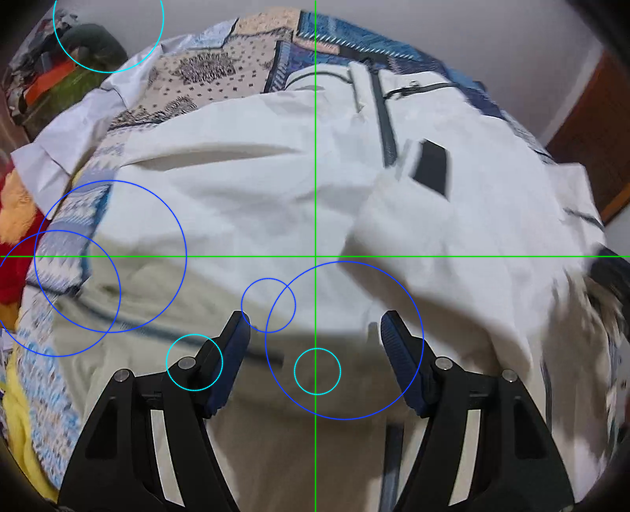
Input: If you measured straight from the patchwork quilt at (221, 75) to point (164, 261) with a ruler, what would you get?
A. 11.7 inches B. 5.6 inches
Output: A
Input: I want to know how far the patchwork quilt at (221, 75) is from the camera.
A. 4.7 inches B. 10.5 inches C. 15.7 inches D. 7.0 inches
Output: B
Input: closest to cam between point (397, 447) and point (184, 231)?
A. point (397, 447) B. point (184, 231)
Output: A
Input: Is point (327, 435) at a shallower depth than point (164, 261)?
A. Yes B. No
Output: A
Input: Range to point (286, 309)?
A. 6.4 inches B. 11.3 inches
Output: A
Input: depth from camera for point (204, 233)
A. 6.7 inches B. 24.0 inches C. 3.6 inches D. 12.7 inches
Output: A
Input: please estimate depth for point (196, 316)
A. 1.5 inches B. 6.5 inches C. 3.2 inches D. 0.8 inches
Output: B
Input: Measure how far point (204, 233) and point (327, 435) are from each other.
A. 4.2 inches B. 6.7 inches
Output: B
